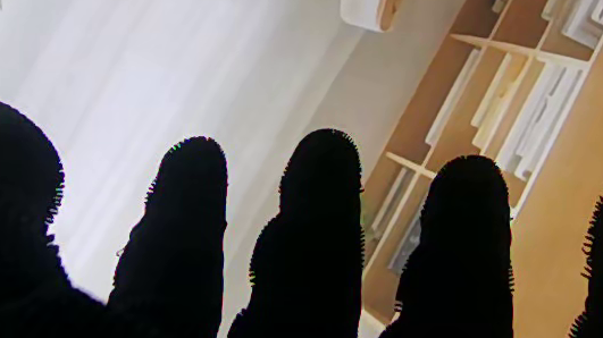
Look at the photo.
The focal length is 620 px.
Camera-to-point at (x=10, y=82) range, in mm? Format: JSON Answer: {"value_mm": 583}
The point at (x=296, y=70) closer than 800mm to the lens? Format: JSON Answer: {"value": true}
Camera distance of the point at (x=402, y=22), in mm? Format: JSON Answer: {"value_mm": 512}
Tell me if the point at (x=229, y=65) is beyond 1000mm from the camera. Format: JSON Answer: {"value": false}
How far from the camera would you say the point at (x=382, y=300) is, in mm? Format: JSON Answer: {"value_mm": 498}
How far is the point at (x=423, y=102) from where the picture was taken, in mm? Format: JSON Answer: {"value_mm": 502}
